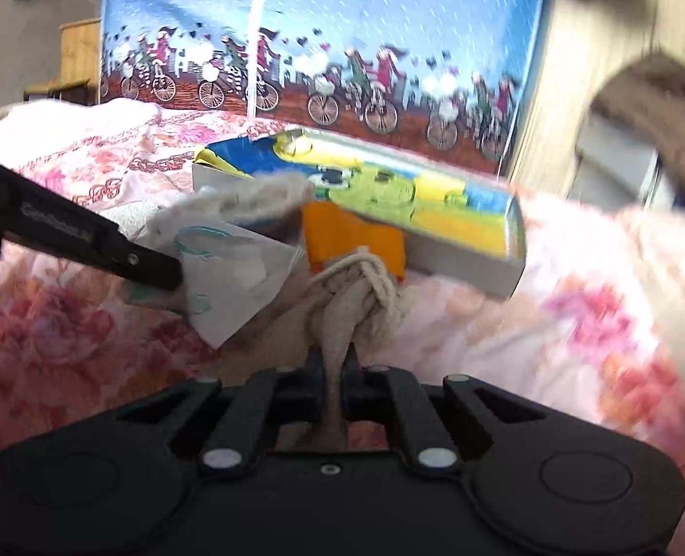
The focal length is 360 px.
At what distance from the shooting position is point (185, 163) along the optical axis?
33.9cm

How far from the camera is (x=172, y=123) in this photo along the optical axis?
421 mm

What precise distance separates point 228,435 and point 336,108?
2.749ft

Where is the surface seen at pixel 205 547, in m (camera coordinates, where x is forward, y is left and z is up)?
(0.037, 0.019, -0.037)

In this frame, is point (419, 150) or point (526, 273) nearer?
point (526, 273)

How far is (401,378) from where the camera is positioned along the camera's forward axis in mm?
96

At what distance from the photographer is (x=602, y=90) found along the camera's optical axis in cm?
68.8

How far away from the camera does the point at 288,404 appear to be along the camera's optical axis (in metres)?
0.092

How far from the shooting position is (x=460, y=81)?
0.710 m

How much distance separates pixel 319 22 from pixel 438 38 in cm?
26.0

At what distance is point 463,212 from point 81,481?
0.393 m

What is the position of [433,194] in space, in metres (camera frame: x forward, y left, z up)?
(0.400, -0.102, 0.095)

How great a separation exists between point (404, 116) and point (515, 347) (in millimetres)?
685

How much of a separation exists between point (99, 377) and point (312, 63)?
0.788 m

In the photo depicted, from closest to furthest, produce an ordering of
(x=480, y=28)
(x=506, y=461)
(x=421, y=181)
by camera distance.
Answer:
(x=506, y=461) < (x=421, y=181) < (x=480, y=28)

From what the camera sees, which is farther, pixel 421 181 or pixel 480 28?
pixel 480 28

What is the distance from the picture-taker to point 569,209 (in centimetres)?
50.5

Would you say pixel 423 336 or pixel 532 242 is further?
pixel 532 242

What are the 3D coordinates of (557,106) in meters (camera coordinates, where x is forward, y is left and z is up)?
(0.748, -0.549, 0.442)

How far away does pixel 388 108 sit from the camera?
2.538 feet

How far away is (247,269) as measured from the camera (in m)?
0.155

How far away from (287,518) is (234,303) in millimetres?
118

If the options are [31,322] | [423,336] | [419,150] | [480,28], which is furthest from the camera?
[419,150]
